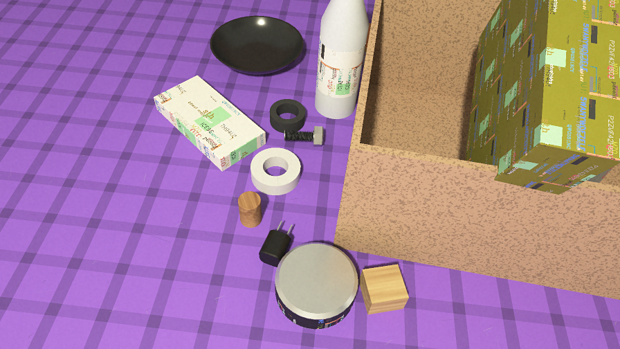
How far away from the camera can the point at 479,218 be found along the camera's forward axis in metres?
0.44

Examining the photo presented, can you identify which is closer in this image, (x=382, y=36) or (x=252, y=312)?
(x=252, y=312)

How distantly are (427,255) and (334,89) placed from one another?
0.825 ft

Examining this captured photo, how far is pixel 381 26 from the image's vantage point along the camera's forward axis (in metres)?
0.63

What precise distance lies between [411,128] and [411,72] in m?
0.09

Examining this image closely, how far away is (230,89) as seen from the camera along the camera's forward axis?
0.69 meters

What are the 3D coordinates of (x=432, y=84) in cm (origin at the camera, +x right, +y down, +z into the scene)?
(18.4, -13.5, 68.4)

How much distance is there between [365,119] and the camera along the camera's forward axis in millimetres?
656

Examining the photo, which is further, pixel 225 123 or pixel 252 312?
pixel 225 123

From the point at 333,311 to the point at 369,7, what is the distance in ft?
1.98

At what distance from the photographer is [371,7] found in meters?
0.85

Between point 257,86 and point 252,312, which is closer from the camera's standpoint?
point 252,312

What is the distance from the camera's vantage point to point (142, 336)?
45.3 centimetres

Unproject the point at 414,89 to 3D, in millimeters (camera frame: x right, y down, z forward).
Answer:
(160, -129, 698)

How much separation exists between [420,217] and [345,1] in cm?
26.4

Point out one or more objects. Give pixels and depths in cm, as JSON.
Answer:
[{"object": "bolt", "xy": [306, 136], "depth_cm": 61.3}, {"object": "cylinder", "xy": [250, 209], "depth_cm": 50.8}, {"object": "can", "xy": [315, 285], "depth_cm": 45.8}]

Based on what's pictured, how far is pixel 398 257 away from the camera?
0.52 m

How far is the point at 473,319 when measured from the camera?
0.48 m
